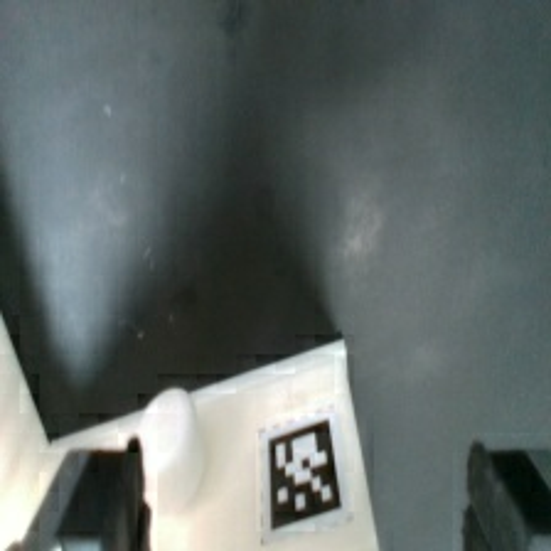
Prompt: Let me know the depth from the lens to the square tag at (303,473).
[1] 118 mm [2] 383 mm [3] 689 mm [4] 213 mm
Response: 1

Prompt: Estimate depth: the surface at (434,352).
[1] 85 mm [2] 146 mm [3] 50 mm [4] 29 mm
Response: 2

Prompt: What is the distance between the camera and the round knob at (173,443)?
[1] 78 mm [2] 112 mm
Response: 2

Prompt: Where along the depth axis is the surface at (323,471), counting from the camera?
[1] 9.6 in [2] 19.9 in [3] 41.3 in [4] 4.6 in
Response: 4

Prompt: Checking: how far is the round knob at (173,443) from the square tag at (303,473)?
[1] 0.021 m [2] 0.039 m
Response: 2

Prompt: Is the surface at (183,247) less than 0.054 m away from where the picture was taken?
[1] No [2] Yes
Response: 1

